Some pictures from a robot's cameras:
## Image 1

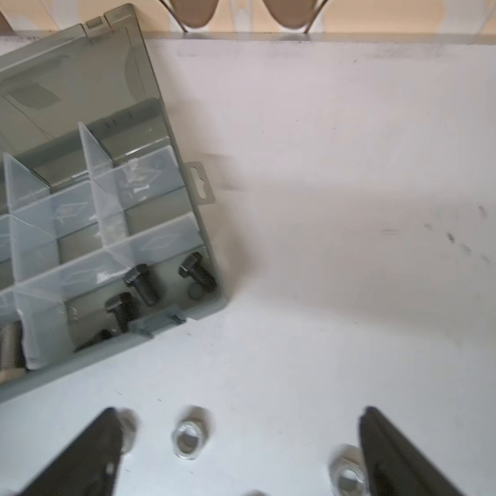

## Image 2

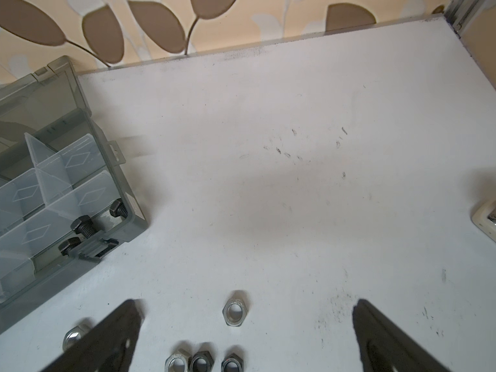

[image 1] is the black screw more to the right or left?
left
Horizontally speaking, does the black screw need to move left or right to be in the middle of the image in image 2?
right
